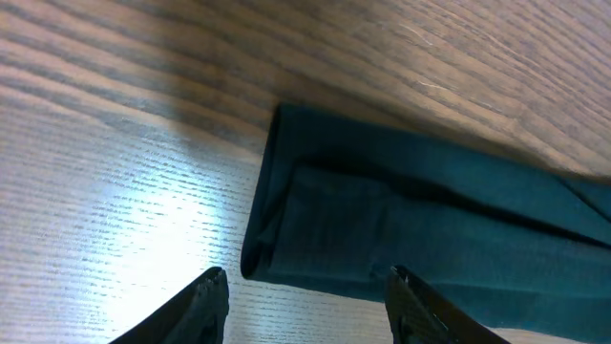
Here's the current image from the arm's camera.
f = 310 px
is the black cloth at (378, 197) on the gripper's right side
yes
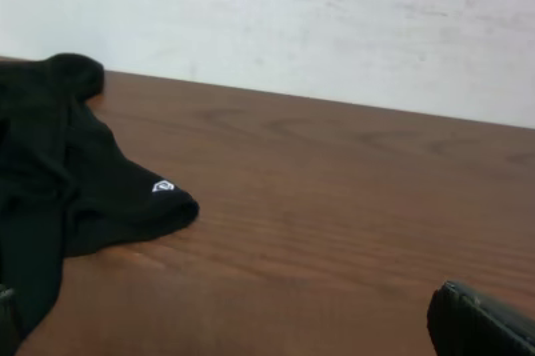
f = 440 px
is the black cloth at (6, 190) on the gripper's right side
no
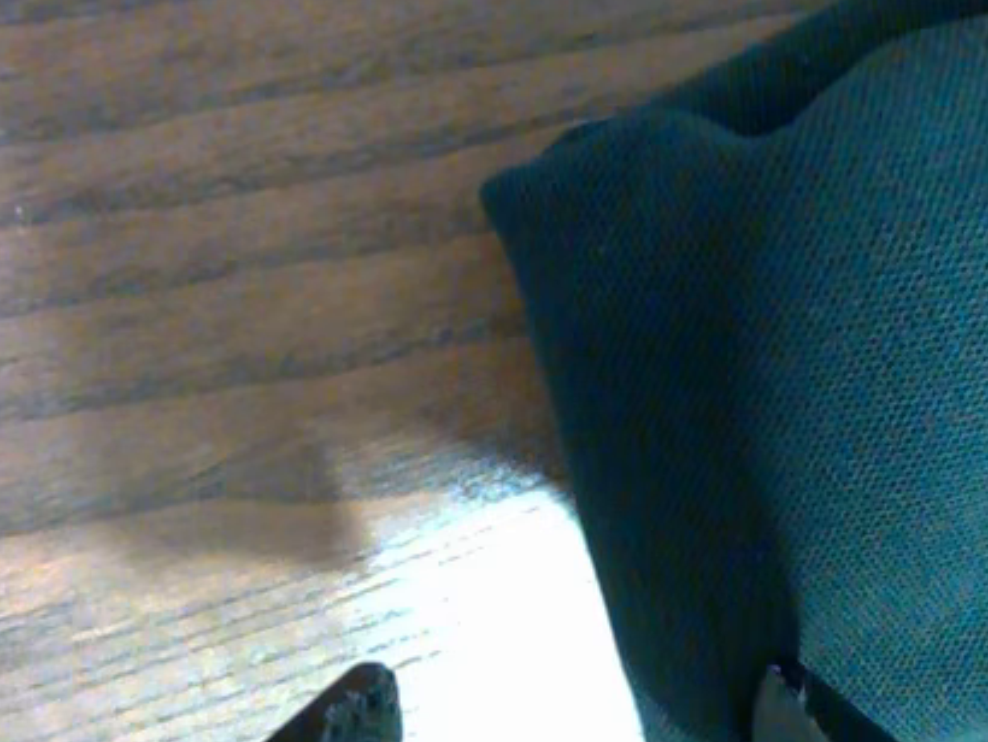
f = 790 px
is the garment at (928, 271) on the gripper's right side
yes
